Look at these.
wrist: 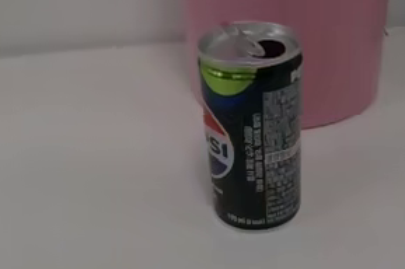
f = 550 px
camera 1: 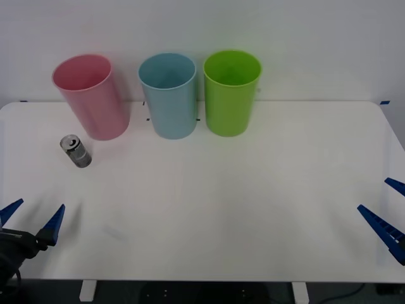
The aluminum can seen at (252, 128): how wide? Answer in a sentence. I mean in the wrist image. The physical width of the aluminum can seen at (252, 128) comes out to 0.049 metres.
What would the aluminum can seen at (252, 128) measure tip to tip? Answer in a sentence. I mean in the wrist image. From one end to the other, the aluminum can seen at (252, 128) is roughly 0.112 metres.
